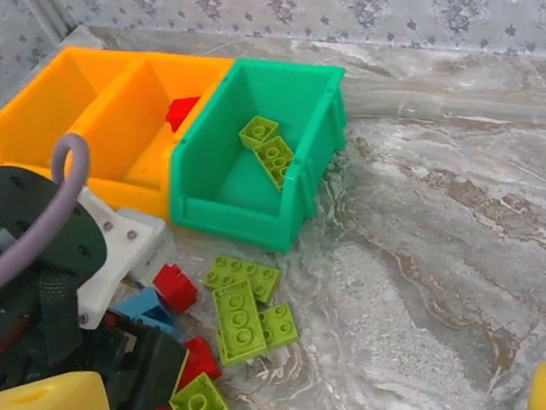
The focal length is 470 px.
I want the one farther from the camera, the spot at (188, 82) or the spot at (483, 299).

My answer is the spot at (188, 82).

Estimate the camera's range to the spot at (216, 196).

The camera is 47.9 cm from the spot at (216, 196).

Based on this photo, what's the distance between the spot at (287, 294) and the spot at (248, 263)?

I'd say 4.5 cm.

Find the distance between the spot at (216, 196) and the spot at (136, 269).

It comes to 20.8 cm.

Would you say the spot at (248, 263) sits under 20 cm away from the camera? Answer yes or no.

no

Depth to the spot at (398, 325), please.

35.6 cm from the camera.

